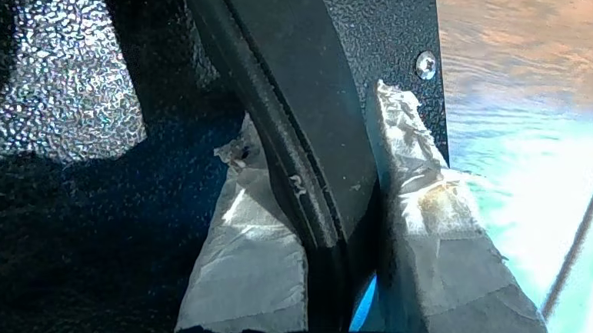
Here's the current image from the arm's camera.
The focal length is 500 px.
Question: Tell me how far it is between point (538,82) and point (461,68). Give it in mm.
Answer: Around 118 mm, point to point.

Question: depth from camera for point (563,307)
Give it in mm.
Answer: I'd estimate 747 mm.

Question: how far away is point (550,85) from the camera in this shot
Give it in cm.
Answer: Depth: 53.4 cm.

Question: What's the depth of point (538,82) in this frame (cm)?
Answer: It's 52.1 cm away.

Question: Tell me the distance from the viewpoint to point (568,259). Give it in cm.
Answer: About 69.7 cm from the camera.

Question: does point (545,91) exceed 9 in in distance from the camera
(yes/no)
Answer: Yes.

